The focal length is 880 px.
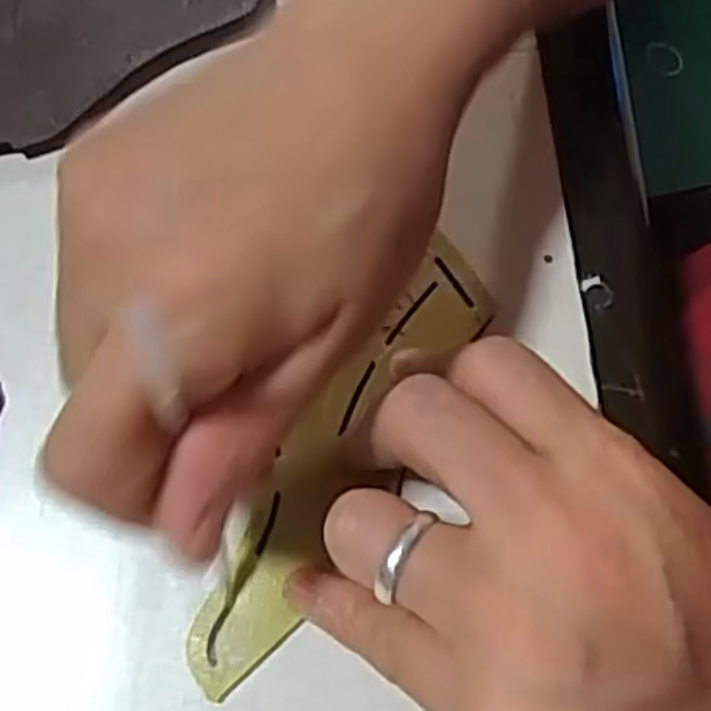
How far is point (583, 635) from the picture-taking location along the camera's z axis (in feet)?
0.579

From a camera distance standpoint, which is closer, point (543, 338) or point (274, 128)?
point (274, 128)

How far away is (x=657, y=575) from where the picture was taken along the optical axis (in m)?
0.182

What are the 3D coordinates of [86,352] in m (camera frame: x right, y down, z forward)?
(-0.052, -0.001, 0.171)

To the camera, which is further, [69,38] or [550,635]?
[69,38]

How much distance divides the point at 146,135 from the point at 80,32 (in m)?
0.139

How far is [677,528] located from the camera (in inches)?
7.43

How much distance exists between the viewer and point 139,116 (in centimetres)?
18.6

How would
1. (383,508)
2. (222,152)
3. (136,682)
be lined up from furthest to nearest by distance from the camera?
(136,682)
(383,508)
(222,152)

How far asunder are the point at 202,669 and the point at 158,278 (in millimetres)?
117

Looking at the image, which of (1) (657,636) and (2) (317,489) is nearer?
(1) (657,636)

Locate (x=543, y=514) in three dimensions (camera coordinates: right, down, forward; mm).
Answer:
(39, 33, 186)

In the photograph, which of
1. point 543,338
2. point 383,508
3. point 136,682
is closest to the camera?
point 383,508

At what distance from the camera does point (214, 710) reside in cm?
22.9

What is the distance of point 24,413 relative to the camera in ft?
0.838

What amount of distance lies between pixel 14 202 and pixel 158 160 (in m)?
0.129

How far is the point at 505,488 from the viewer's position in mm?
189

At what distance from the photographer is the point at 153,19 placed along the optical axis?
29.0 cm

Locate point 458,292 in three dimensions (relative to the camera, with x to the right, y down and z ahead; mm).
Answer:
(31, -19, 264)

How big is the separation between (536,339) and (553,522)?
91mm

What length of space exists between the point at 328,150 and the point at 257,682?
0.454ft

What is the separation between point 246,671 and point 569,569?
0.095 m

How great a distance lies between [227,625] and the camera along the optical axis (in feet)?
0.769
